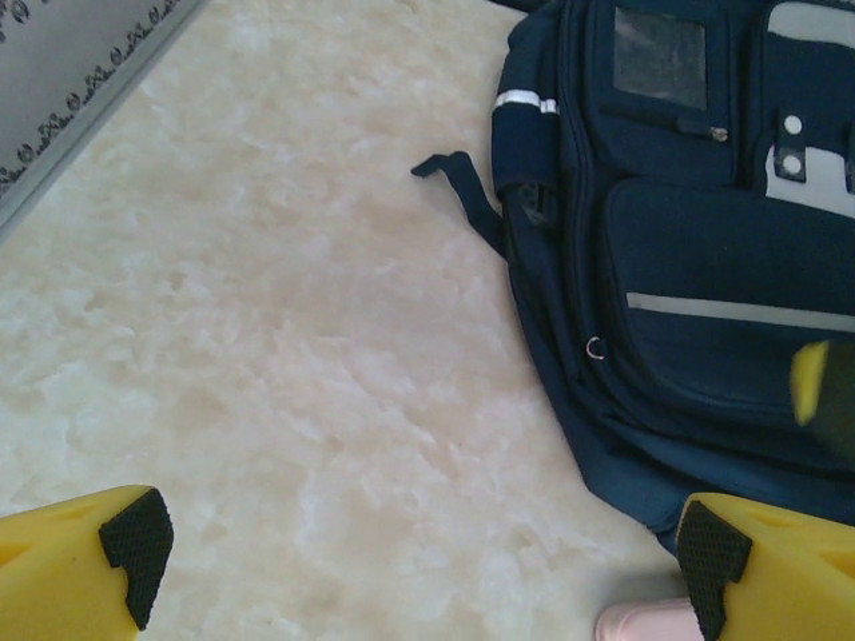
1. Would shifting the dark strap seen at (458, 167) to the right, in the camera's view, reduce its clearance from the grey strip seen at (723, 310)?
yes
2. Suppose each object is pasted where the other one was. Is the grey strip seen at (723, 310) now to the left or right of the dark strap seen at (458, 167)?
left
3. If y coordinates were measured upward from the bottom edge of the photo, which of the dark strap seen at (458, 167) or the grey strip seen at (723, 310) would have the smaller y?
the grey strip
